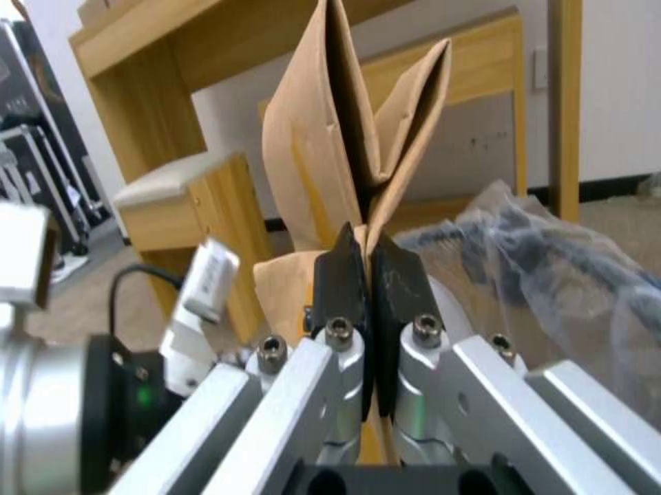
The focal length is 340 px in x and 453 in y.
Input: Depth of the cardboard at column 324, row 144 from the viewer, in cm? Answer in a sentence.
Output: The camera depth at the cardboard at column 324, row 144 is 13 cm.
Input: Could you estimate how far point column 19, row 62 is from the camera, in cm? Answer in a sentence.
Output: From the viewpoint of this photo, point column 19, row 62 is 243 cm away.
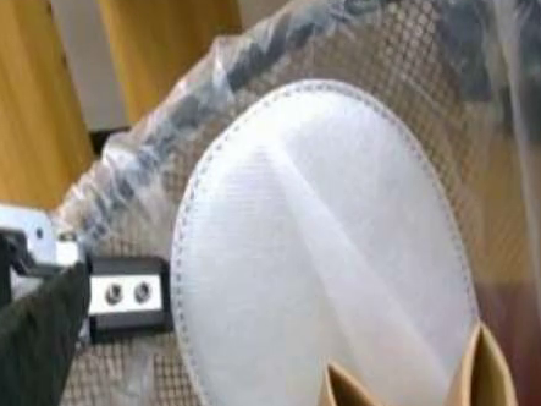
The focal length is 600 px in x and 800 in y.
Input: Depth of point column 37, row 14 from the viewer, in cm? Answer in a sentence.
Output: The camera depth at point column 37, row 14 is 92 cm.
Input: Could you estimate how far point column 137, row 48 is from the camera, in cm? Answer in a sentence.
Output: From the viewpoint of this photo, point column 137, row 48 is 84 cm away.
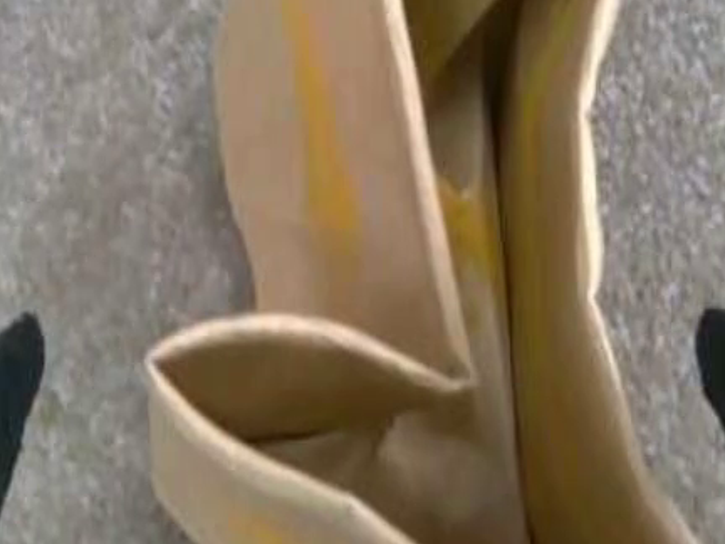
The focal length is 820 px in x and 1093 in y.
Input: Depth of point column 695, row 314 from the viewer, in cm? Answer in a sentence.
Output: The camera depth at point column 695, row 314 is 20 cm.
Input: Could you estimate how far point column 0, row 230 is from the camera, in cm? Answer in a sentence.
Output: From the viewpoint of this photo, point column 0, row 230 is 23 cm away.
